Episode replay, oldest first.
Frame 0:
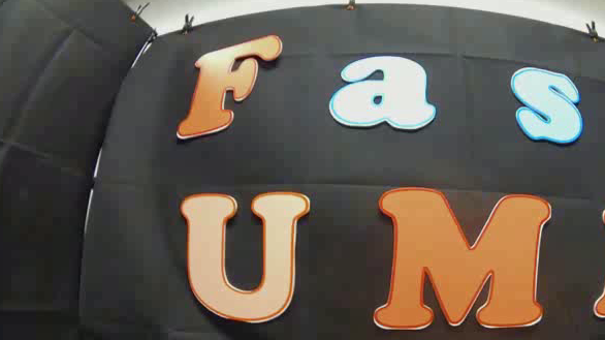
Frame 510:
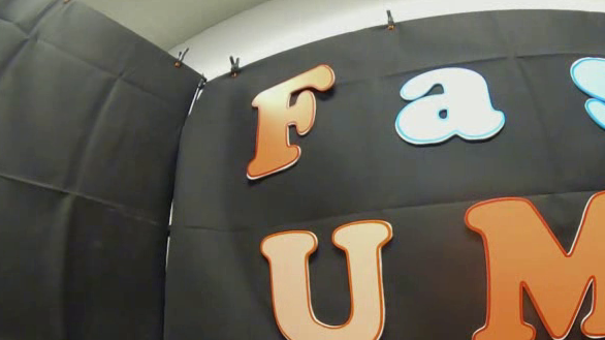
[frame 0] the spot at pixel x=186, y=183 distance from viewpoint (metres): 0.80
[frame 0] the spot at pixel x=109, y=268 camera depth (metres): 0.75
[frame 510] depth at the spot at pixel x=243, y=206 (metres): 0.85
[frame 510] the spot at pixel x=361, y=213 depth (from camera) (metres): 0.67
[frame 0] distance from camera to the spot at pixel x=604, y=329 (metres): 0.43
